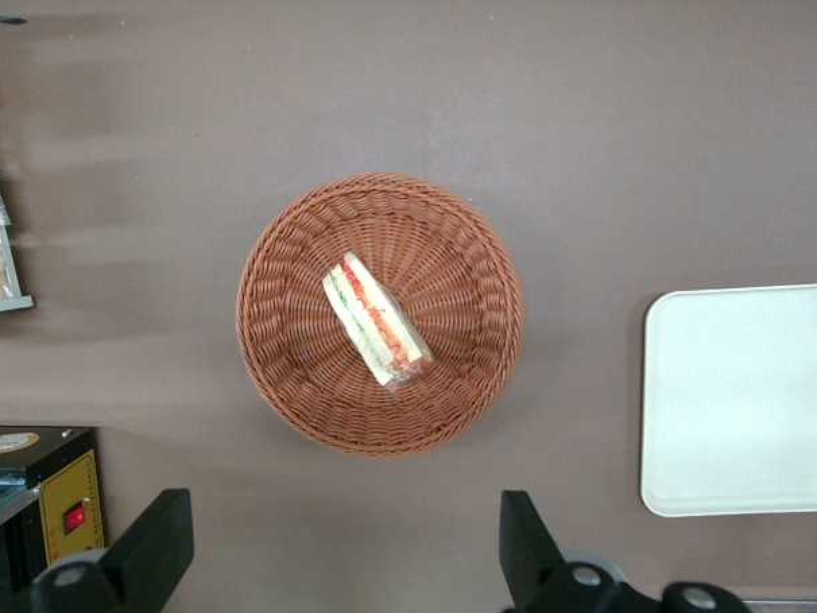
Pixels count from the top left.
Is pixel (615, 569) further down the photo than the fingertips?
yes
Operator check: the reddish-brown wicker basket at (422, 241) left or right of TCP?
right
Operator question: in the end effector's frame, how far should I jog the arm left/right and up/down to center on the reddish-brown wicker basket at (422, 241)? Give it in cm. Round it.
right by 5; up by 8
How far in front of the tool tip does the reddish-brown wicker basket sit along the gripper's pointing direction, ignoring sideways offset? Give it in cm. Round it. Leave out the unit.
41
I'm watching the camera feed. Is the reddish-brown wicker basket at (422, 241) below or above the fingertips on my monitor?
above
